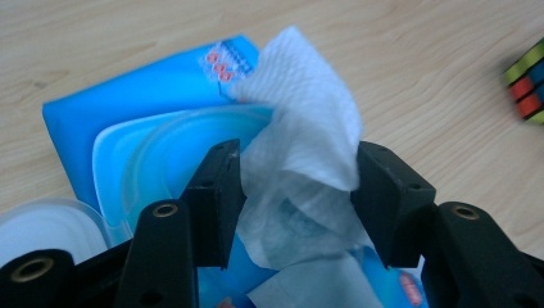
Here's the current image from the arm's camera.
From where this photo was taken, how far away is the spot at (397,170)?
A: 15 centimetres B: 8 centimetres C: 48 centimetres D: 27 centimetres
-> B: 8 centimetres
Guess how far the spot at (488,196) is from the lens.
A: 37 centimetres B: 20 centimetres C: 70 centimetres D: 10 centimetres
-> B: 20 centimetres
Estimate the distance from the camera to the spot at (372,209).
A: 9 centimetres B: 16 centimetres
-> A: 9 centimetres
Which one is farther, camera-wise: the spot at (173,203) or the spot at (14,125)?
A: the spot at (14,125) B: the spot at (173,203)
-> A: the spot at (14,125)
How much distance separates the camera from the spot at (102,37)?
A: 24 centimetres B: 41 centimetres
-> A: 24 centimetres
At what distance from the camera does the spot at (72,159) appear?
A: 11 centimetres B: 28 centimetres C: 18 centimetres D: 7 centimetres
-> A: 11 centimetres
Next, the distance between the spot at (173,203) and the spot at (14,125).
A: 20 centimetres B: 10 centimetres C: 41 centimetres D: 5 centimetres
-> A: 20 centimetres
